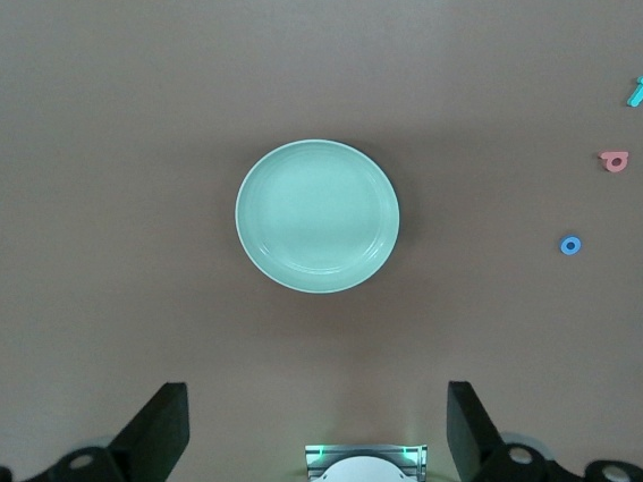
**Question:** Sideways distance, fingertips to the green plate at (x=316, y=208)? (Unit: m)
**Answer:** 0.028 m left

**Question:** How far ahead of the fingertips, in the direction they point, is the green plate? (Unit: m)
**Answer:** Around 0.391 m

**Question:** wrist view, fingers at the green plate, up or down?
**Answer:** Up

